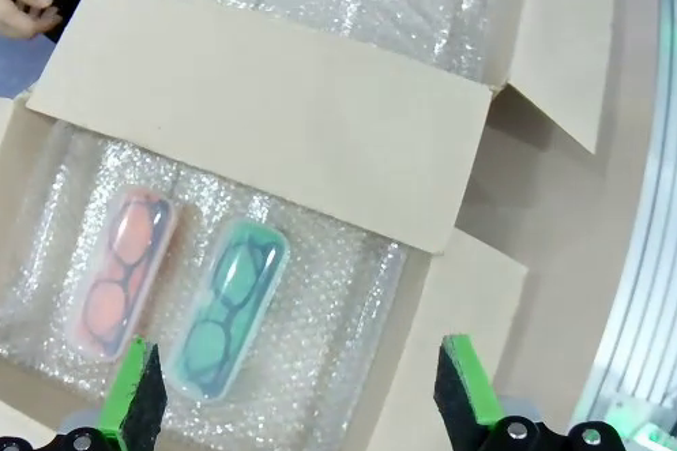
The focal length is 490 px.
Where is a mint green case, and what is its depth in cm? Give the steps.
Position in the image: (229, 305)
Opposite edges: (192, 395), (265, 225)
Size in pixels = sqrt((265 - 192)^2 + (395 - 225)^2) = 185 px
Physical size ≈ 16.1 cm
Depth = focal length * physical size / size in pixels = 490 * 16.1 / 185 = 42.6 cm
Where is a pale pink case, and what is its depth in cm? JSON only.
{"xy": [126, 269], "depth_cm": 43.8}
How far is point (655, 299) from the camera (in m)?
0.519
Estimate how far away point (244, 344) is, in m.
0.397
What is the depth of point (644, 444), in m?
0.467
